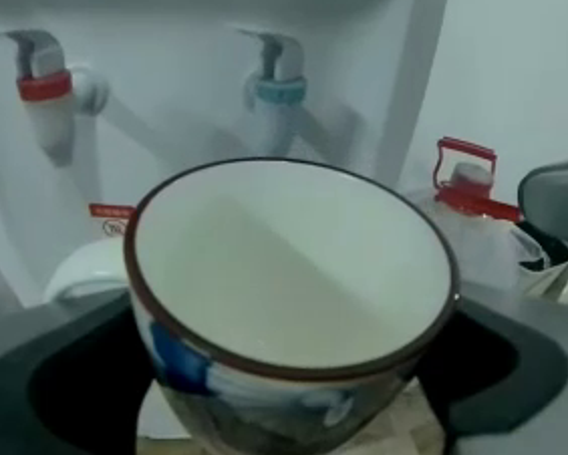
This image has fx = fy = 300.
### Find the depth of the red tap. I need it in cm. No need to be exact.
10 cm

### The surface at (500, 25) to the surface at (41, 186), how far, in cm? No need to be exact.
67 cm

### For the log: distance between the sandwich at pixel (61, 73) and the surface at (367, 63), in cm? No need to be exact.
This image doesn't seem to have a sandwich in it.

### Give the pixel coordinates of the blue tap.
(278, 87)

